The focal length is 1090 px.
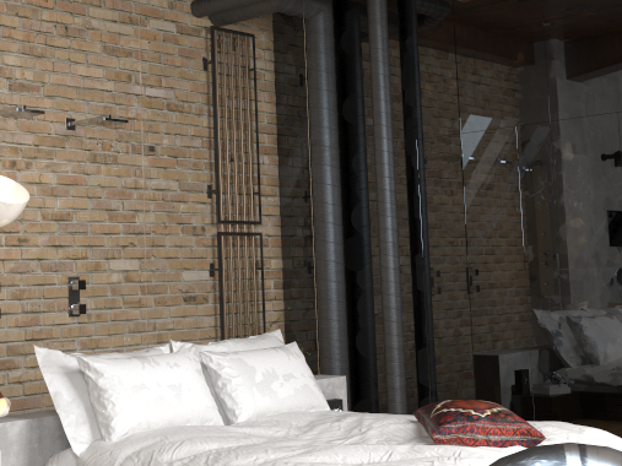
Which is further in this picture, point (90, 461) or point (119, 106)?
point (119, 106)

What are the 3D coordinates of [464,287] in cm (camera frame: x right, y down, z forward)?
(99, 35, 721)

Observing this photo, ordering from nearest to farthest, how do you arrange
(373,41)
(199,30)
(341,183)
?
(199,30) < (373,41) < (341,183)

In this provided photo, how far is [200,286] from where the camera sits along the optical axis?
6.07 metres

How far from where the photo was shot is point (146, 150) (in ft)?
19.1

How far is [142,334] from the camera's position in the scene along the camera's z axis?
5.72 metres

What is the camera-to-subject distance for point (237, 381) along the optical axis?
214 inches

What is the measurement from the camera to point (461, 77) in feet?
23.7

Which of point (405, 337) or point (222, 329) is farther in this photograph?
point (405, 337)

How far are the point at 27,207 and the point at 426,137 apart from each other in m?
3.12

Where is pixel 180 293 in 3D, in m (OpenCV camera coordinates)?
(-0.71, 0.33, 5.95)

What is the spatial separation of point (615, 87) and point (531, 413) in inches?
80.5

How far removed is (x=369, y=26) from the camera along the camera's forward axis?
291 inches

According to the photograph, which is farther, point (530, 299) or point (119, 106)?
point (530, 299)

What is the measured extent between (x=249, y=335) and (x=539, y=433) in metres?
2.30

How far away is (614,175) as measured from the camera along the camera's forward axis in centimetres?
657

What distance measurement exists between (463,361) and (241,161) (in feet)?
6.69

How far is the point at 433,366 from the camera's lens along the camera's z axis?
24.1ft

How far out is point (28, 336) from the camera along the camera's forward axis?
5.16 metres

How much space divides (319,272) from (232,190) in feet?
4.95

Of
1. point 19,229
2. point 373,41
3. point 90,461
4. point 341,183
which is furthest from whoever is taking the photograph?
point 341,183

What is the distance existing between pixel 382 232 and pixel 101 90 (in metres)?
2.45

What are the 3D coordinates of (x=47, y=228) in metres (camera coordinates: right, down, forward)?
(-1.30, -0.02, 5.28)
